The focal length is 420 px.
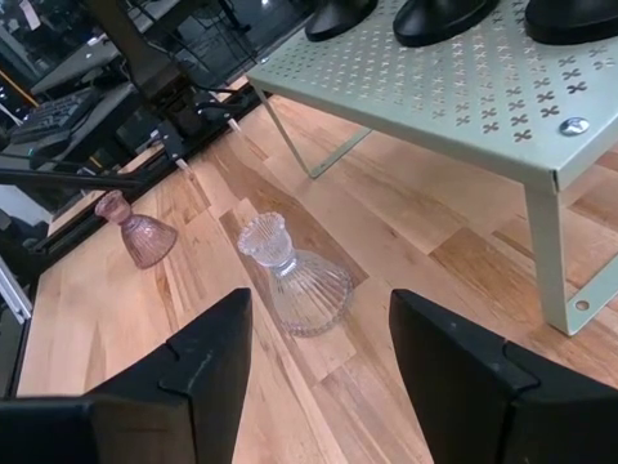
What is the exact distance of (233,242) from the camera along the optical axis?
1.588 ft

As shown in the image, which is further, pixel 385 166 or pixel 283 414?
pixel 385 166

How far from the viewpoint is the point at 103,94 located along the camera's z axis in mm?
1138

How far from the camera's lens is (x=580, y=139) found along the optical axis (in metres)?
0.163

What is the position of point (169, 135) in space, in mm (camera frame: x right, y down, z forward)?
(-260, -178, 760)

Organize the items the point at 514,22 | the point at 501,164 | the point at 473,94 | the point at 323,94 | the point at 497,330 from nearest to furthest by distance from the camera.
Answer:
the point at 501,164 < the point at 473,94 < the point at 514,22 < the point at 497,330 < the point at 323,94

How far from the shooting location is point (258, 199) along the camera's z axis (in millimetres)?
521

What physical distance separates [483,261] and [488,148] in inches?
5.90

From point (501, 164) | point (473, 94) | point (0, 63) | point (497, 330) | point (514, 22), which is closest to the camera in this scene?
point (501, 164)

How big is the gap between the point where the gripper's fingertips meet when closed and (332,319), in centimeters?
23.7

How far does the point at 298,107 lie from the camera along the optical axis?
2.110ft

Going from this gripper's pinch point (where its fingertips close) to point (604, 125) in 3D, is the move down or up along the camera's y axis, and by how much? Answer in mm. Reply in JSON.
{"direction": "up", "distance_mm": 59}

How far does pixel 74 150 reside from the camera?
3.230ft

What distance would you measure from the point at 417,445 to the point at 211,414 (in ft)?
0.727

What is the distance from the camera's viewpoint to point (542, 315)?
26.6 cm

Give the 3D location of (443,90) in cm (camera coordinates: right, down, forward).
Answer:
(7.2, -7.6, 22.9)

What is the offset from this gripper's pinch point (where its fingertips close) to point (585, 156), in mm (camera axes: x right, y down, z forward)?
(101, -48, 55)

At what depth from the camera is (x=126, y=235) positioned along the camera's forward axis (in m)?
0.535

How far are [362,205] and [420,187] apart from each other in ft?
0.190

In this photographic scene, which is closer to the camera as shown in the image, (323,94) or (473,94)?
(473,94)

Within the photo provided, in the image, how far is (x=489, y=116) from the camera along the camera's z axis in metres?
0.196

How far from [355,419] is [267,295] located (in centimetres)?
15.5

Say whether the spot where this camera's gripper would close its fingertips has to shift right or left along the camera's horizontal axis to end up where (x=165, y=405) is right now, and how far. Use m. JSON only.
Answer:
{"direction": "left", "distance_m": 0.021}

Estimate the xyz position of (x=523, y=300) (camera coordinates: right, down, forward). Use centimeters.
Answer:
(13.9, 4.5, 27.7)

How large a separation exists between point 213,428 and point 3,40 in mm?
3796

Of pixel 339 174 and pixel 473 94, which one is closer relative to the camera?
pixel 473 94

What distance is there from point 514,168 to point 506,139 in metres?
0.014
